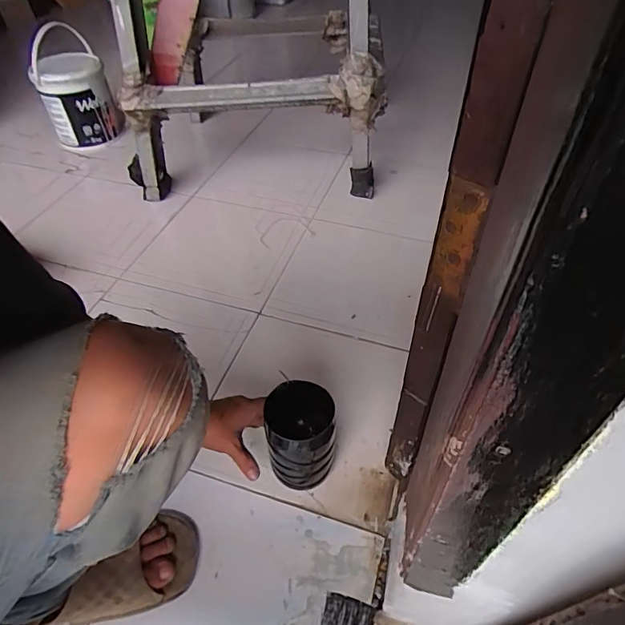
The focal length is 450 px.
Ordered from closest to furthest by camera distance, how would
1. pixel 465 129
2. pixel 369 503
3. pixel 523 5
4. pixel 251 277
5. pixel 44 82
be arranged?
pixel 523 5 → pixel 465 129 → pixel 369 503 → pixel 251 277 → pixel 44 82

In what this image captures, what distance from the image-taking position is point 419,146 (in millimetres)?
1312

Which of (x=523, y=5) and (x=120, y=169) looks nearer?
(x=523, y=5)

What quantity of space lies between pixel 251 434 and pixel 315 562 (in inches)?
7.39

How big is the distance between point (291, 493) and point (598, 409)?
48.9 cm

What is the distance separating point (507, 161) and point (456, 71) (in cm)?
139.9

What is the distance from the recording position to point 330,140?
1.168 m

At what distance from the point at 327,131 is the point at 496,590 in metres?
1.084

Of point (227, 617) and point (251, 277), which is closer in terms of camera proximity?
point (227, 617)

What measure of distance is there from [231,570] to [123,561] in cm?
12.3

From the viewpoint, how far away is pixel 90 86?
47.47 inches

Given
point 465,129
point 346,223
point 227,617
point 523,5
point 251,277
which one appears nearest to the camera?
point 523,5

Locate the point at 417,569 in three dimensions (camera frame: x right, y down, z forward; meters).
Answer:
(0.091, 0.222, 0.394)

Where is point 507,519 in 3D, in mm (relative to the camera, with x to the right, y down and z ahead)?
(114, 121, 265)

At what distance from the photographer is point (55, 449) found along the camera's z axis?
0.910ft

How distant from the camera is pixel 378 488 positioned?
603mm

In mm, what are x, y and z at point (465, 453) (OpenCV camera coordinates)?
(77, 71, 229)

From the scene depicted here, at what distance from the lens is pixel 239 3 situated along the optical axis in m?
1.951

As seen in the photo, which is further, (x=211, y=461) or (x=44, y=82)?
(x=44, y=82)

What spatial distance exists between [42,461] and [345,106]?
2.702 feet

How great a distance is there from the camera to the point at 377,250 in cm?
92.3

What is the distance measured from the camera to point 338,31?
3.943 ft

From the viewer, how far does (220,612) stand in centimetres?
52.1
